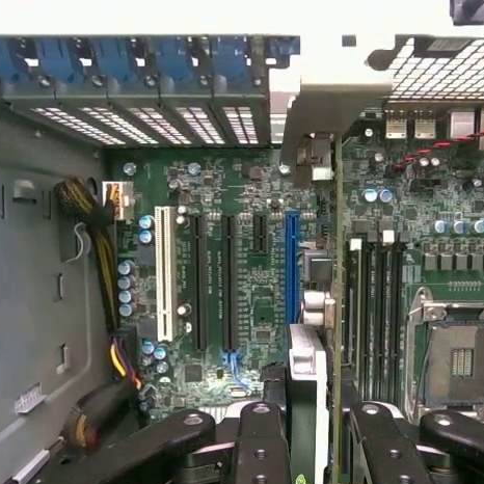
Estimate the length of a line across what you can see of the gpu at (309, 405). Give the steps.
Real size ≈ 1.2 cm
Opposite edges: (287, 407), (327, 405)
Size in the image = √((327 - 287)² + (407 - 405)²) = 40 px
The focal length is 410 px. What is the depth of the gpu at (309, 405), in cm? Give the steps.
Depth = focal length · real size / size in the image = 410 · 1.2 / 40 = 12.3 cm
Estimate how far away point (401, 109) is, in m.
0.24
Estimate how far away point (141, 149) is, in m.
0.26
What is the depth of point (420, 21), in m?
0.12
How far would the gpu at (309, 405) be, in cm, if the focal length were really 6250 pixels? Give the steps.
Depth = focal length · real size / size in the image = 6250 · 1.2 / 40 = 187.5 cm
